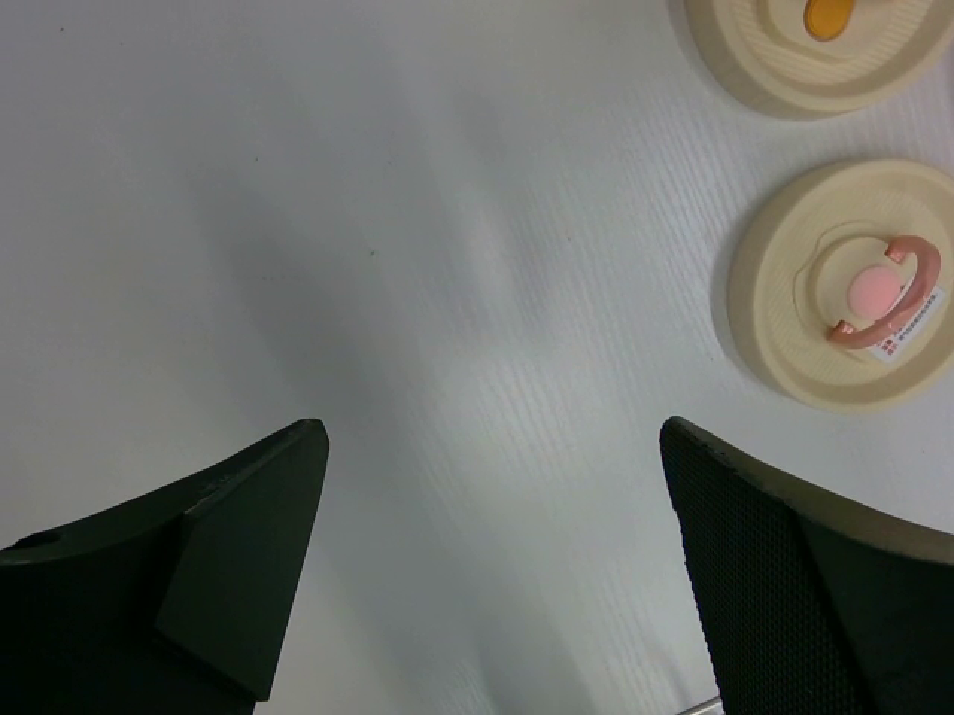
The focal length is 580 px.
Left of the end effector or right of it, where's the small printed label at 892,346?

Right for the small printed label at 892,346.

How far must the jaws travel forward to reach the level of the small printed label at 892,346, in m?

Around 0.095 m forward.

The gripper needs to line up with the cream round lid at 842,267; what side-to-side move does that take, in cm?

That's 15.6 cm to the right.

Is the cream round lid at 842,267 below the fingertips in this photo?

No.

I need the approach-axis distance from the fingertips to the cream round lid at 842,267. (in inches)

The cream round lid at 842,267: 4.5 in.

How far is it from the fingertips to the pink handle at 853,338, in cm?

I estimate 19.3 cm.

